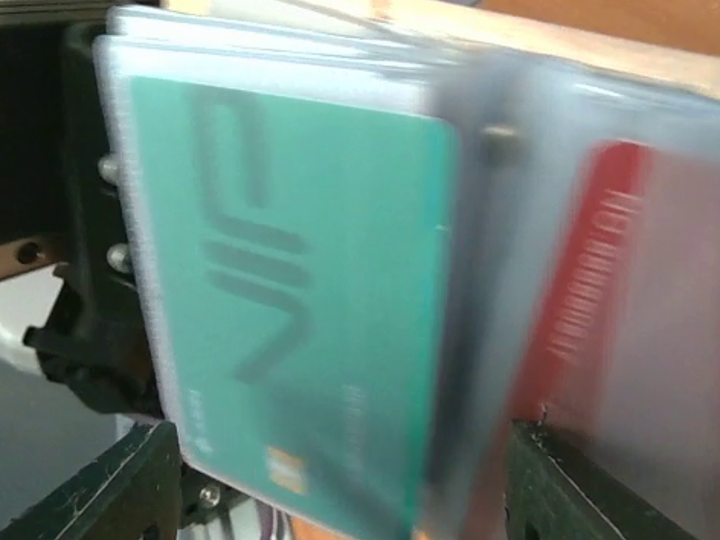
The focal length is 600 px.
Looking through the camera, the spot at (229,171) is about 89 mm away.
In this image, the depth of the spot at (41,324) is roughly 355 mm.
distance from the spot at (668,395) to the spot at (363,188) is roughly 49 mm
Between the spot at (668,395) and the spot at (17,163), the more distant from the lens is the spot at (17,163).
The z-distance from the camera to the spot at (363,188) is 79 mm.
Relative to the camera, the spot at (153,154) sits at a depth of 94 mm.
